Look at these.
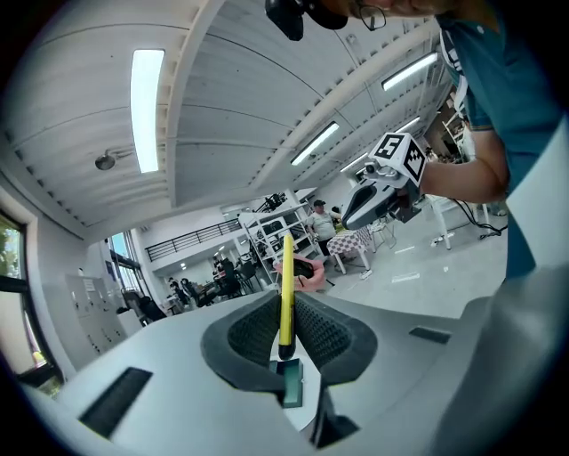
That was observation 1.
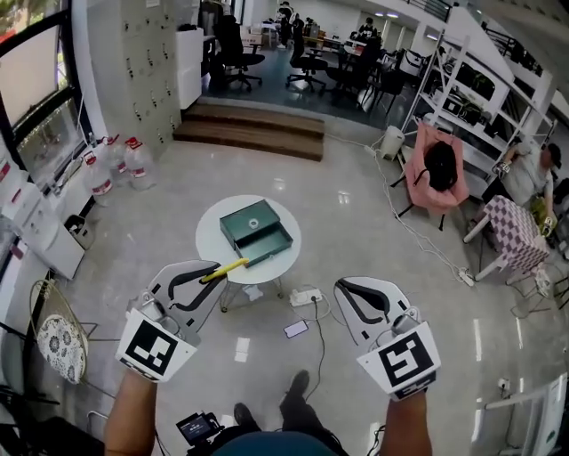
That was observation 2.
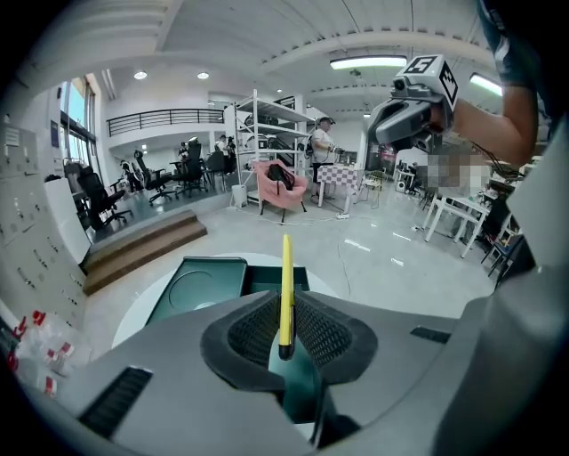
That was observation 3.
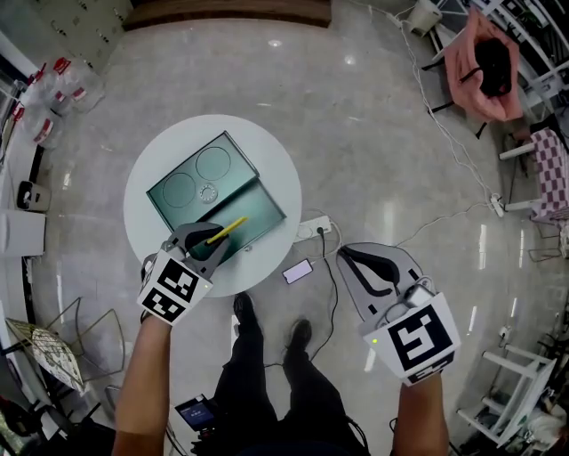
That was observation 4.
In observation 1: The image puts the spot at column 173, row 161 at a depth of 1.51 m.
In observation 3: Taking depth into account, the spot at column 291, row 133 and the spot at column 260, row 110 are 0.96 m apart.
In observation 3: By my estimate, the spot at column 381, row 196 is 4.22 m from the camera.
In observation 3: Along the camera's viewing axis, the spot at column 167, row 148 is 6.29 m out.
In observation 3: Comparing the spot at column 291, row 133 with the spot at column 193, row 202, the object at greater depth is the spot at column 291, row 133.
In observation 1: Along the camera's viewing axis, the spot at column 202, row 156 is 2.13 m out.
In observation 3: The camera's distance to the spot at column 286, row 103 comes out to 7.23 m.
